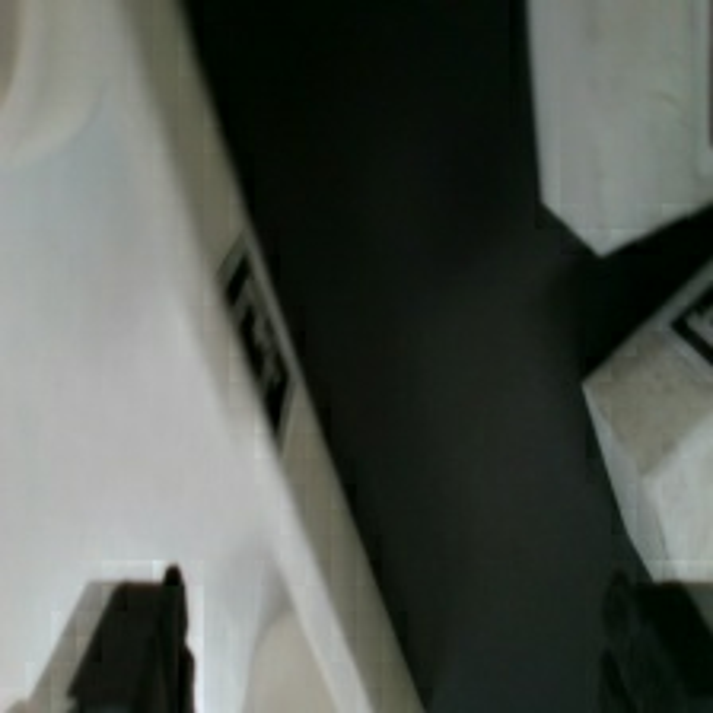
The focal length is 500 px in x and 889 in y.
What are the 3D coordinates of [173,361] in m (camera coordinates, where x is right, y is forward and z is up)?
(-0.047, 0.126, -0.001)

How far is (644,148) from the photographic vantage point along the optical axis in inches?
3.52

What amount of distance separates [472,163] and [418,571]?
2.50 inches

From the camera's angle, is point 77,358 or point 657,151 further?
point 77,358

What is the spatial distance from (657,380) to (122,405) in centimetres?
12.7

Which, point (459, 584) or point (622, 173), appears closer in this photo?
point (622, 173)

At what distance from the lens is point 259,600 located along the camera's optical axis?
0.139 m

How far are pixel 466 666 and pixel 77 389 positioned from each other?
11.3cm

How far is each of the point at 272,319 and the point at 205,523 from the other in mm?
38

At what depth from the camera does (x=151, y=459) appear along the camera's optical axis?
0.130m

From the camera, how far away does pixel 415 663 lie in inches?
5.72

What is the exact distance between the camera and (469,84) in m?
0.116

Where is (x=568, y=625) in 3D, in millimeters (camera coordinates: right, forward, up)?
(59, 144, -44)

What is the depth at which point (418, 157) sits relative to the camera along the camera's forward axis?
4.69 inches

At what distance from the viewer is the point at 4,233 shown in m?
0.118

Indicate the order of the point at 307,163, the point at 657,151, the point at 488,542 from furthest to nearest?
1. the point at 488,542
2. the point at 307,163
3. the point at 657,151

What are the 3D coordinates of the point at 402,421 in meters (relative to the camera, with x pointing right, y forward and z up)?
(0.011, 0.131, -0.010)

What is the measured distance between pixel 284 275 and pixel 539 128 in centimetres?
6.3

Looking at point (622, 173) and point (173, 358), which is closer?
point (622, 173)

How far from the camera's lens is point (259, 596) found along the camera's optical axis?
0.454 ft

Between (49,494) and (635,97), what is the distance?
0.143m

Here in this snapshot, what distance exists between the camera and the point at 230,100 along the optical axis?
0.115m

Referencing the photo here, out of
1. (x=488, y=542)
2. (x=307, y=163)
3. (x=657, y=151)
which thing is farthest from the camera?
(x=488, y=542)
